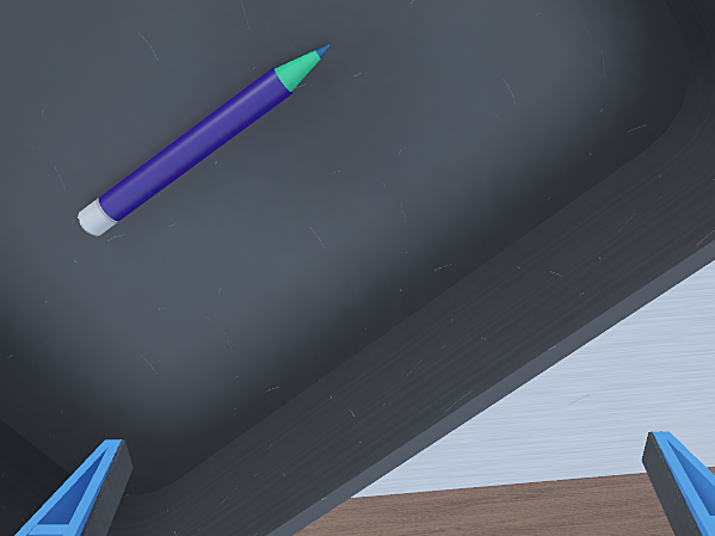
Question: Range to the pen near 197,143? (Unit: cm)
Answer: ~19.7 cm

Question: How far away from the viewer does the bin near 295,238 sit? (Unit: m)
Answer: ~0.220 m

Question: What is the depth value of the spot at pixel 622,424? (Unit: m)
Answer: ~0.261 m

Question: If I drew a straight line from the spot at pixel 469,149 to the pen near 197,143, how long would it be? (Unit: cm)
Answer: ~8.2 cm

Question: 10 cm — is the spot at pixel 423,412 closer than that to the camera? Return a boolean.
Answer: False

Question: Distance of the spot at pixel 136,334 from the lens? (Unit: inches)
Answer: ~9.1 in

